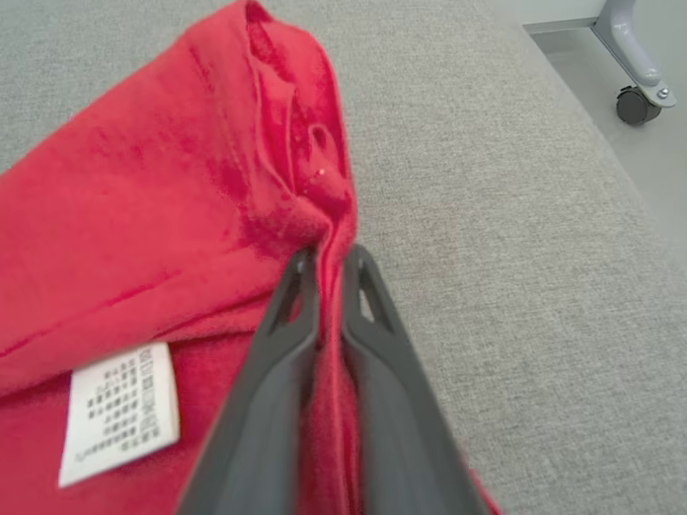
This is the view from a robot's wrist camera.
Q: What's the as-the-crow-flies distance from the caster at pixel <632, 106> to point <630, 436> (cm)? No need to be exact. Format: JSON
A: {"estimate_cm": 81}
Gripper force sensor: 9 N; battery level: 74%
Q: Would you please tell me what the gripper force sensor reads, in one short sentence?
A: The gripper force sensor reads 9 N.
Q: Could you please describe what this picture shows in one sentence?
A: A gripper's dark fingers are closed on a piece of red fabric with a white label, over a grey textured surface, with a wheeled leg visible in the upper right corner.
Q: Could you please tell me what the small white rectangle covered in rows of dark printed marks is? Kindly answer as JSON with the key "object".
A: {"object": "label"}
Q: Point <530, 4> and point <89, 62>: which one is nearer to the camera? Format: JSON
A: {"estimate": "point <89, 62>"}
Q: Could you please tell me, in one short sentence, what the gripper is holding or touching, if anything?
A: The gripper is pinching a fold of red fabric.
